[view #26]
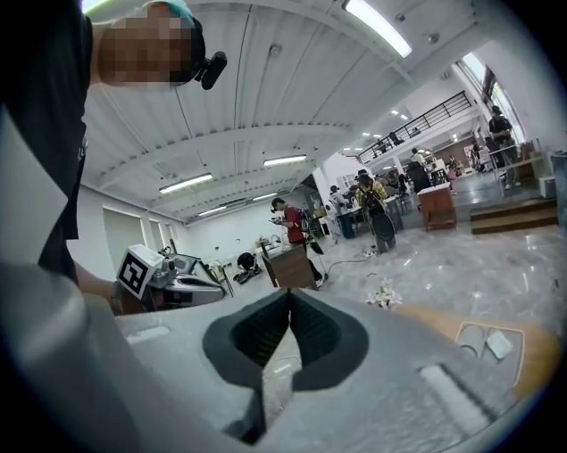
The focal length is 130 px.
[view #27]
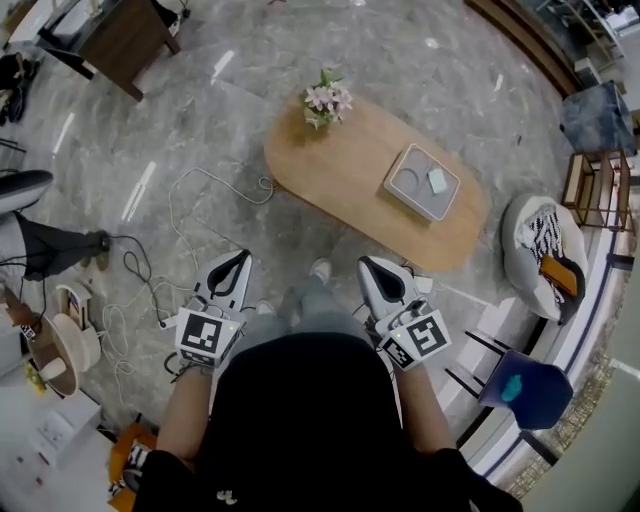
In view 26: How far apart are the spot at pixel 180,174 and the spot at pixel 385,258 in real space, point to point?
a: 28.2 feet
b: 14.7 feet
b: 14.7 feet
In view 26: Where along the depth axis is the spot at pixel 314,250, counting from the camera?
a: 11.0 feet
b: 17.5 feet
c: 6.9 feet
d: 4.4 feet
c: 6.9 feet
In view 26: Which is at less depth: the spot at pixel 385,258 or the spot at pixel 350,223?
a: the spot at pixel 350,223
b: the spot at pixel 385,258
b: the spot at pixel 385,258
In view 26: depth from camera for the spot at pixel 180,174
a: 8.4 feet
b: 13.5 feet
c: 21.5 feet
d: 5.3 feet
a: 8.4 feet
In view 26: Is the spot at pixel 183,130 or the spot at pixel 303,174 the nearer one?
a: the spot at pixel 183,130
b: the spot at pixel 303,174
a: the spot at pixel 183,130
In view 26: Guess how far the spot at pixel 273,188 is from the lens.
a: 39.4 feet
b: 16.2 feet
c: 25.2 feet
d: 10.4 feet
b: 16.2 feet
